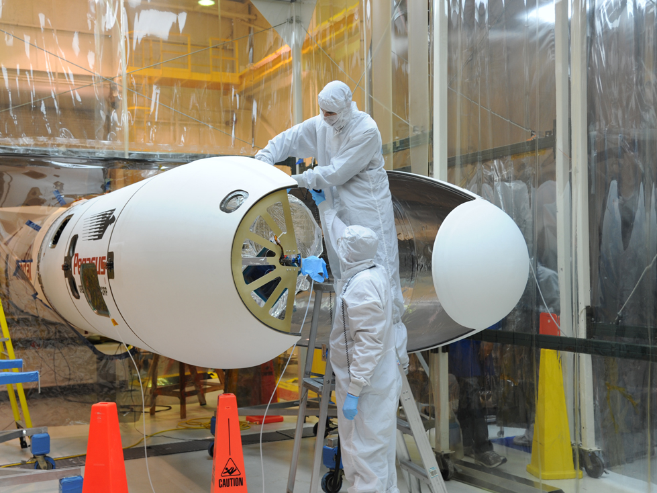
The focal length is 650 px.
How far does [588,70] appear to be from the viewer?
3629 mm

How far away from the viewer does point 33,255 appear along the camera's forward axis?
17.5ft

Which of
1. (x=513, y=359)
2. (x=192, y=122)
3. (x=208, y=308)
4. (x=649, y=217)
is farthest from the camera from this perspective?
(x=192, y=122)

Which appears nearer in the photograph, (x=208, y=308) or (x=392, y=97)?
(x=208, y=308)

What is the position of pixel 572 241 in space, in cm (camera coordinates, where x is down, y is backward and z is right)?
(-3, -369, 137)

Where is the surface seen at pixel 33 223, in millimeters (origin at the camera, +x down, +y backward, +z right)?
(-204, -5623, -2606)

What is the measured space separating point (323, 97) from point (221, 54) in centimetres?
346

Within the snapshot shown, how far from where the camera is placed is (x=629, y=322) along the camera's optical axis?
11.2 ft

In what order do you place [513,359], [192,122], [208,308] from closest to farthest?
[208,308] < [513,359] < [192,122]

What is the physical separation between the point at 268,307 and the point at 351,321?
15.4 inches

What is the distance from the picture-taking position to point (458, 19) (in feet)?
14.4

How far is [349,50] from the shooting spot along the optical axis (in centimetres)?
576

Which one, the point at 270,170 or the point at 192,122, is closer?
the point at 270,170

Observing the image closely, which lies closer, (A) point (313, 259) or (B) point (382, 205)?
(A) point (313, 259)

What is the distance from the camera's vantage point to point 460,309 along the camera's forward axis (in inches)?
134

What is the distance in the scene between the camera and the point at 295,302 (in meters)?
4.22

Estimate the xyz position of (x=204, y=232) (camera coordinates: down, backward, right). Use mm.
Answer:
(-60, -2796, -540)

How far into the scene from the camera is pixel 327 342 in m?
4.09

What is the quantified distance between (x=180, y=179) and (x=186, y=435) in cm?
320

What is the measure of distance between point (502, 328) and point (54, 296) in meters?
3.28

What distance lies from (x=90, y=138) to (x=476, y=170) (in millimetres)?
3541

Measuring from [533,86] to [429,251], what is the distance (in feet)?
3.81

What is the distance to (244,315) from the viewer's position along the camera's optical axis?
110 inches
